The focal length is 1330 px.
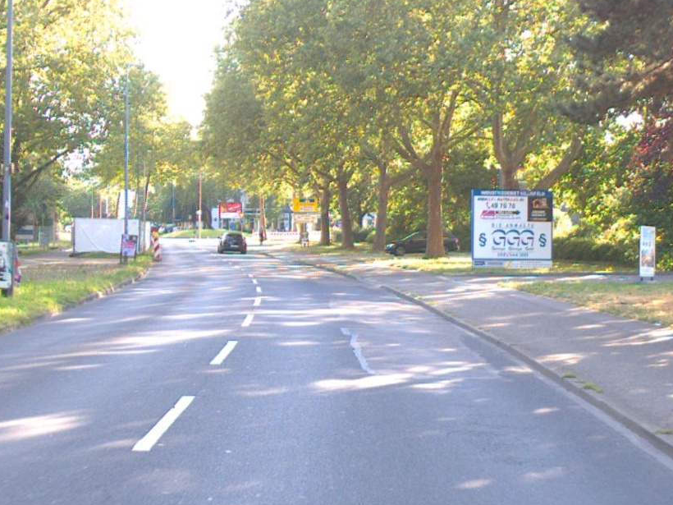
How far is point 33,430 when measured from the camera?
1038 cm

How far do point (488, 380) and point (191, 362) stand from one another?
3.53 m

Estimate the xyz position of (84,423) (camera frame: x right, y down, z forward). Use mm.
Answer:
(-2013, 1301, 10756)

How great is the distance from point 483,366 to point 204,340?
16.1 feet

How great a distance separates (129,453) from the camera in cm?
911

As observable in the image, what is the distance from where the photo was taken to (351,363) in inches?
616

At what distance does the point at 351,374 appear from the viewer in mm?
14390

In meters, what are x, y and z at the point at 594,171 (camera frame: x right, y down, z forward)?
(11.94, -3.60, 60.74)

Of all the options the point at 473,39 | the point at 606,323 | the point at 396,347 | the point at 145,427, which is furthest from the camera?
the point at 473,39

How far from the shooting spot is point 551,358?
16475 mm

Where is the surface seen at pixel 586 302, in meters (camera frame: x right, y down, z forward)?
(5.30, 1.01, 27.90)

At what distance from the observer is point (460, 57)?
1752 inches

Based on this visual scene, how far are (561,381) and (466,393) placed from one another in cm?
188

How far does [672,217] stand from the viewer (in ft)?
143

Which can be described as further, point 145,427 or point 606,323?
point 606,323

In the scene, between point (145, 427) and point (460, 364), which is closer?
point (145, 427)

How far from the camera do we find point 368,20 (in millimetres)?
48750

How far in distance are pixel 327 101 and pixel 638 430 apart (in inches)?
2115

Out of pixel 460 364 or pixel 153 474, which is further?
pixel 460 364

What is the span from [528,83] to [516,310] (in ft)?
60.2

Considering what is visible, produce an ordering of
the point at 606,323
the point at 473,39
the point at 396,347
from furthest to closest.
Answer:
the point at 473,39 > the point at 606,323 > the point at 396,347

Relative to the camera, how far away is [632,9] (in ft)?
93.8

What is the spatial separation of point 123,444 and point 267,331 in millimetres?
11283
